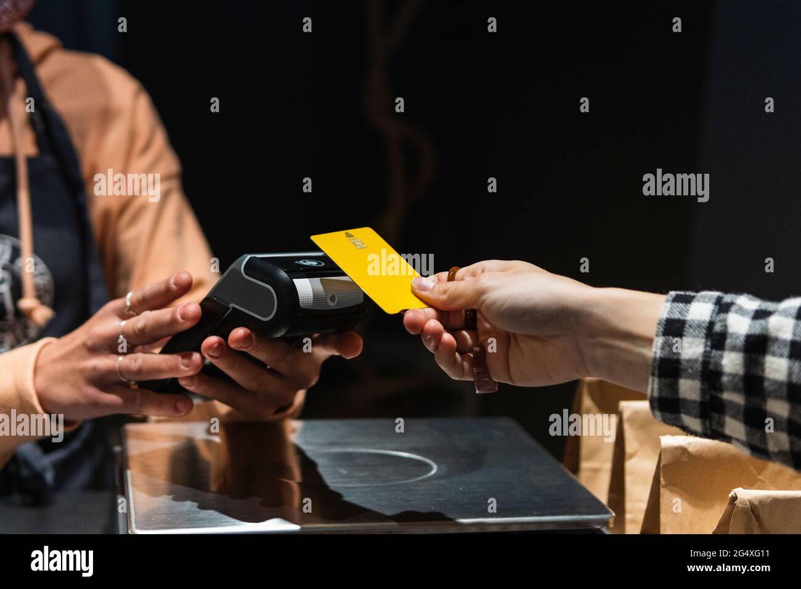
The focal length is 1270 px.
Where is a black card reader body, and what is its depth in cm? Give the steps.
Pixel: (271, 303)
Endpoints: (139, 383), (347, 277)
Span in the image = √((347 - 139)² + (383 - 277)²) = 233 px
Physical span ≈ 16.3 cm
Depth = focal length × physical span / span in the image = 1270 × 16.3 / 233 = 88.8 cm
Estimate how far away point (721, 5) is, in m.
1.08
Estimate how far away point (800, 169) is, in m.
0.99
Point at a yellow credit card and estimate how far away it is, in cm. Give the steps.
Pixel: (373, 267)
Endpoints: (321, 233), (422, 308)
Span in the image = √((422 - 321)² + (308 - 233)²) = 126 px
Physical span ≈ 8.9 cm
Depth = focal length × physical span / span in the image = 1270 × 8.9 / 126 = 89.7 cm
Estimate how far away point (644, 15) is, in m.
1.18
